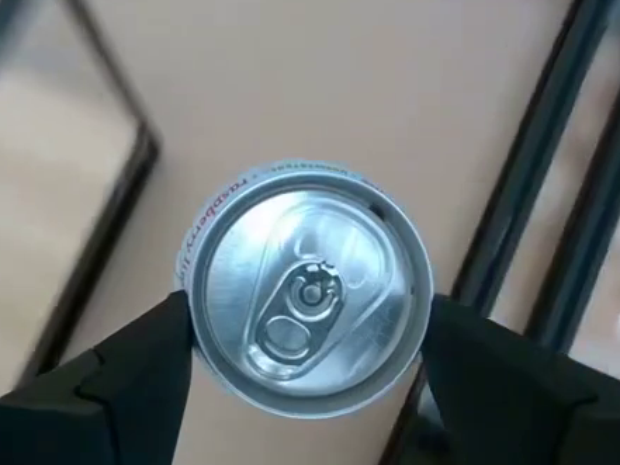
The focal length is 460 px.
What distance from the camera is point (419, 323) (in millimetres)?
103

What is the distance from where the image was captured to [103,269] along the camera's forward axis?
0.27 meters

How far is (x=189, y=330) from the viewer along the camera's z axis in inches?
3.80

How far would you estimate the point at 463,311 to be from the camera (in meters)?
0.10

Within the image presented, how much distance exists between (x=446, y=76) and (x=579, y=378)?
0.871 feet

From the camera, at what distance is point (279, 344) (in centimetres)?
9.8

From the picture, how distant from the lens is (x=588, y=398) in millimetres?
64

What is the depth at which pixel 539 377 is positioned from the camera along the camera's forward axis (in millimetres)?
69

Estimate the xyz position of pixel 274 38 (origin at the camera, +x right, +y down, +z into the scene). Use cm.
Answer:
(-2.3, -12.4, 28.9)

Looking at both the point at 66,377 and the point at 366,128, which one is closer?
the point at 66,377

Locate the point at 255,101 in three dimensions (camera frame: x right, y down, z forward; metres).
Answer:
(-0.035, -0.082, 0.283)

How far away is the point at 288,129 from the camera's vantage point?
28.3cm

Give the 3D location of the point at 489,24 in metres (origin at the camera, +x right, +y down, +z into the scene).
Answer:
(0.117, -0.137, 0.310)

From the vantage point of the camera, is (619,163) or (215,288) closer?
(215,288)

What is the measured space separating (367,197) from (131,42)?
244 millimetres

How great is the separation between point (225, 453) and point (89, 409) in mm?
231

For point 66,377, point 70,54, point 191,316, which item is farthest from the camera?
point 70,54

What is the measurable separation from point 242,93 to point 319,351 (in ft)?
0.72

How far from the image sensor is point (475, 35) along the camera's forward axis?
0.31 meters

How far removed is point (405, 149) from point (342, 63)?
2.67 inches

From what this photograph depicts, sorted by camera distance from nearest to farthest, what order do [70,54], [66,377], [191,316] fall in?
[66,377] < [191,316] < [70,54]

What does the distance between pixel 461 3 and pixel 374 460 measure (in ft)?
0.96

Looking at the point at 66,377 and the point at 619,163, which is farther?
the point at 619,163
